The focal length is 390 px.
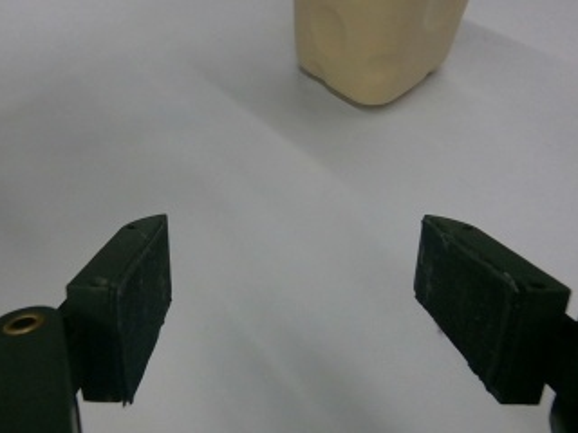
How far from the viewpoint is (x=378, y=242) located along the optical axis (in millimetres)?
202

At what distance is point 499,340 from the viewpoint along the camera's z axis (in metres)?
0.075

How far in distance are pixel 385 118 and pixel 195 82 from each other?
134 mm

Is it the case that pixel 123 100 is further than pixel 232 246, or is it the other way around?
pixel 123 100

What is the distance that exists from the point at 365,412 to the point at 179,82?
23.8 centimetres

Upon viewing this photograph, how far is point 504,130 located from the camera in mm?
239

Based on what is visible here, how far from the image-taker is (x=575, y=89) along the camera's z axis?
0.254 meters

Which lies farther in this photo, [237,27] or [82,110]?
[237,27]

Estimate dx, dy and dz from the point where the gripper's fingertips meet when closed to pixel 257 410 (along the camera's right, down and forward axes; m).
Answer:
(-0.013, 0.074, 0.049)

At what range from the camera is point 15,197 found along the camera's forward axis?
22.7 centimetres

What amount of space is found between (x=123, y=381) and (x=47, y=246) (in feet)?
0.577

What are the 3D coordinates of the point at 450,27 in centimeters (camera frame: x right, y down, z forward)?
(9.4, -11.0, 23.5)

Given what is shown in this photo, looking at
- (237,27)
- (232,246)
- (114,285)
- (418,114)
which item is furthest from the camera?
(237,27)

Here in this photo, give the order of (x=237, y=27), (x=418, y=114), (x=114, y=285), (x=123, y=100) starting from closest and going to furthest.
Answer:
(x=114, y=285), (x=418, y=114), (x=123, y=100), (x=237, y=27)

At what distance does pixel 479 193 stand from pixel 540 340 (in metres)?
0.157

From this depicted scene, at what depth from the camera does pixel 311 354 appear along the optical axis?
0.569ft

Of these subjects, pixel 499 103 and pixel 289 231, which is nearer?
pixel 289 231

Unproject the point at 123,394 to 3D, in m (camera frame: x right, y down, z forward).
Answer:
(-0.030, 0.032, 0.068)

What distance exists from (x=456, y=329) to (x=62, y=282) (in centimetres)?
18.8

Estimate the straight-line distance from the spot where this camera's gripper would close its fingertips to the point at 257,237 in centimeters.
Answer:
9.5

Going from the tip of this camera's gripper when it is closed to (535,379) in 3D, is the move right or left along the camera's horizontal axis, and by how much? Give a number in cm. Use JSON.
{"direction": "right", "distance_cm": 4.5}

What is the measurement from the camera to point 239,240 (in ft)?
0.674

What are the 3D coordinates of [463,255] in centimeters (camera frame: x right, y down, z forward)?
(3.6, 0.8, 8.5)

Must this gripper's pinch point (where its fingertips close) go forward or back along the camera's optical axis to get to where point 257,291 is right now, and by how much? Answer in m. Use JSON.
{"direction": "forward", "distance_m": 0.078}

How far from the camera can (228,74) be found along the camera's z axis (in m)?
0.279

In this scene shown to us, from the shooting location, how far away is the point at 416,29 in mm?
207

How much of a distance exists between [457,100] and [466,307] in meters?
0.204
